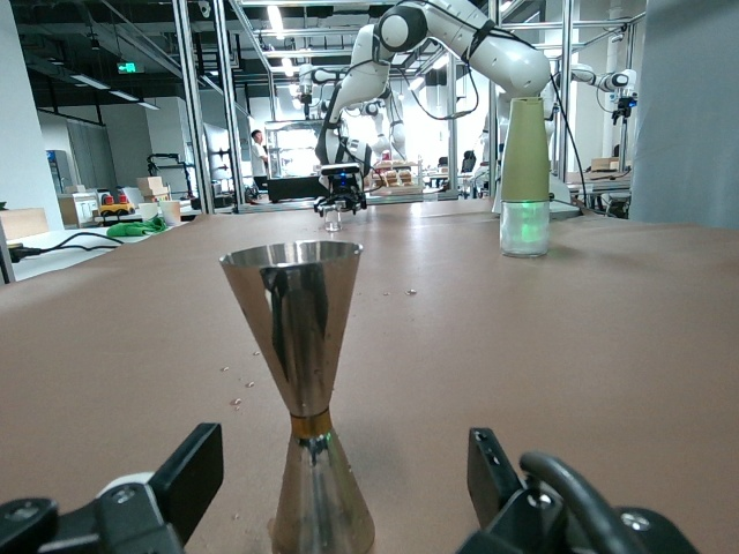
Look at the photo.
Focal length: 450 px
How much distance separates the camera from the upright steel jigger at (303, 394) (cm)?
Somewhere near 15.6 cm.

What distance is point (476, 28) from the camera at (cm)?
I'd say 99.5 cm.

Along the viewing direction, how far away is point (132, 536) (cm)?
Roughly 8.7 cm from the viewpoint.

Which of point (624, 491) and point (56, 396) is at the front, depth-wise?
Point (624, 491) is closest.

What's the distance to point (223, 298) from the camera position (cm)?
Point (223, 298) sits about 54.8 cm away.

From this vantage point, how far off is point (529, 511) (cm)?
Roughly 10.2 cm from the viewpoint.

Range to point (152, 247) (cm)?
Around 102.5 cm.

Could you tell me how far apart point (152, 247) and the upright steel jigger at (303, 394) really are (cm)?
Around 100.0 cm, point to point.

